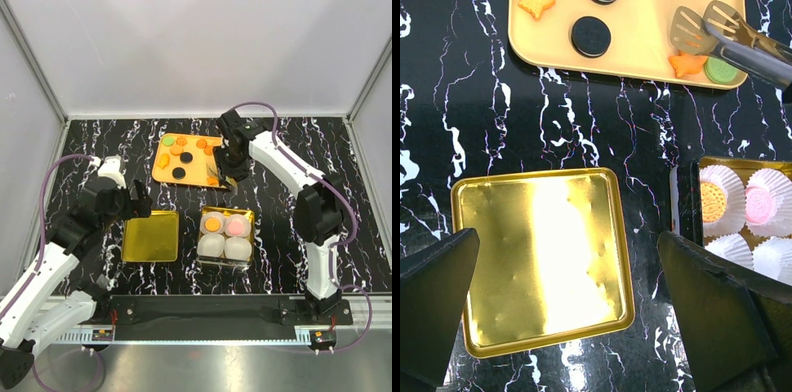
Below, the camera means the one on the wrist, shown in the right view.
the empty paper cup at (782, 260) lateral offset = Right 0.255 m.
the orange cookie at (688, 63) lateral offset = Right 0.141 m.
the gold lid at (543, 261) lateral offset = Left 0.030 m.
